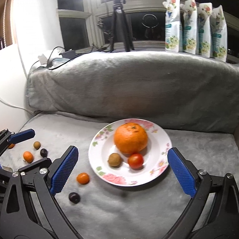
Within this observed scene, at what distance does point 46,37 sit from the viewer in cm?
40.3

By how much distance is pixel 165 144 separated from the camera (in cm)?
22.9

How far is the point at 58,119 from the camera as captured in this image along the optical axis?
403 millimetres

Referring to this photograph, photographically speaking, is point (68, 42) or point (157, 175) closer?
point (157, 175)

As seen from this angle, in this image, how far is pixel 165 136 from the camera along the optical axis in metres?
0.241

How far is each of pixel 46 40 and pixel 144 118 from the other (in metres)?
0.655

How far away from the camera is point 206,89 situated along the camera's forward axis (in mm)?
192

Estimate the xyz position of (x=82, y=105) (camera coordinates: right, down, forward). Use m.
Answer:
(-0.114, -0.042, 0.337)

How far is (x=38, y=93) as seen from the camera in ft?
1.313

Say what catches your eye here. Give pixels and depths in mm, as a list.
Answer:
- floral white plate [160,166]: 193 mm
- long grey cushion [140,88]: 244 mm
- red tomato [135,161]: 209 mm
- small brown fruit [114,159]: 223 mm

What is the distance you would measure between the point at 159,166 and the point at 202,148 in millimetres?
133

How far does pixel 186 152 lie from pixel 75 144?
29.0 cm

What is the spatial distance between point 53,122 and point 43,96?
0.447ft

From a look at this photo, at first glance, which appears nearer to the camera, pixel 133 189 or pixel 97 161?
pixel 133 189

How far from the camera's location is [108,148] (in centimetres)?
26.8

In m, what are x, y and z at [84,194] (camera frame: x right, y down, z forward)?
(-0.072, 0.154, 0.187)

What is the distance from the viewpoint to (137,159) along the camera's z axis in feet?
0.688

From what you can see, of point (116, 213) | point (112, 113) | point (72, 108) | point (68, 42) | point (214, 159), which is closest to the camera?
point (116, 213)
